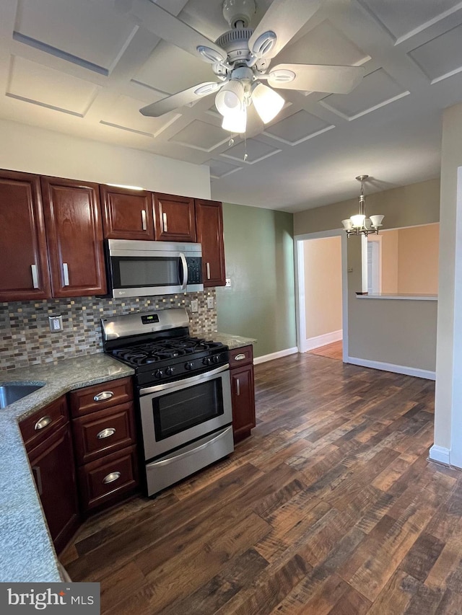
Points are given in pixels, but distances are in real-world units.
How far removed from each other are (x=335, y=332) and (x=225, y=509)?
17.1 ft

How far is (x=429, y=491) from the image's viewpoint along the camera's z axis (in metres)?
2.08

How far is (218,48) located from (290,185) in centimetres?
275

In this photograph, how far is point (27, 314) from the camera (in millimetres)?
2156

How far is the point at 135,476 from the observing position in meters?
2.10

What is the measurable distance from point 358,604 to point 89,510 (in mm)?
1585

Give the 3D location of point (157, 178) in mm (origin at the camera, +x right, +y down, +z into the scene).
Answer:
(-672, -1184, 2791)

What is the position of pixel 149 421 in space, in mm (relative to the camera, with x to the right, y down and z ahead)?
(-551, 774, 2066)

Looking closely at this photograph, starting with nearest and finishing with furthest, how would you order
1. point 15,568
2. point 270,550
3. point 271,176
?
1. point 15,568
2. point 270,550
3. point 271,176

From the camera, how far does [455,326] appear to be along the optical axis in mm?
2229

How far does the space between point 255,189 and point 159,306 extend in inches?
81.7

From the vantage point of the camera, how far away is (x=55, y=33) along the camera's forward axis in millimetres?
1398

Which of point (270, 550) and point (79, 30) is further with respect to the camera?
point (270, 550)

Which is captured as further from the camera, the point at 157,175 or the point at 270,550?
the point at 157,175

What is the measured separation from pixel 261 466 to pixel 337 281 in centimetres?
514

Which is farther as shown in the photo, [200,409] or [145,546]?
[200,409]

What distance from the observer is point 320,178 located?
3527 mm

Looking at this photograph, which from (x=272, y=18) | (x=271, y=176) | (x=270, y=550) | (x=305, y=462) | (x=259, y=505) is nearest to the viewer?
(x=272, y=18)

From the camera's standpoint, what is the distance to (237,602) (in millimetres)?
1421

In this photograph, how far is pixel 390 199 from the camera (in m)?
4.20

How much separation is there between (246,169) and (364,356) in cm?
333

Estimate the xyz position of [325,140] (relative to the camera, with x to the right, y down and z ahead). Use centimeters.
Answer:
(79, -140, 255)

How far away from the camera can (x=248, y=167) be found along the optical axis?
3119 mm
